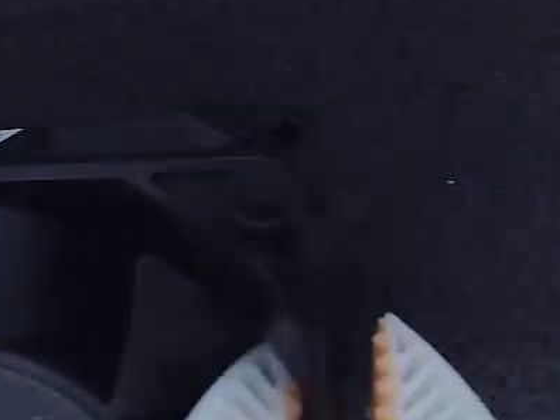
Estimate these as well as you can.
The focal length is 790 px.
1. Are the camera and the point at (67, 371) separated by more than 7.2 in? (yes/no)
No.
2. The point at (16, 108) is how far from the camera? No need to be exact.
Around 4 in.
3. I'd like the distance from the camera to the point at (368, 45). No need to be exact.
Around 4 in.
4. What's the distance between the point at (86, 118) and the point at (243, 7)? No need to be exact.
Around 1 in.
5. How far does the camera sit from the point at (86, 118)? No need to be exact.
Around 4 in.
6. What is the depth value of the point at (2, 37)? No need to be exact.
Around 4 in.
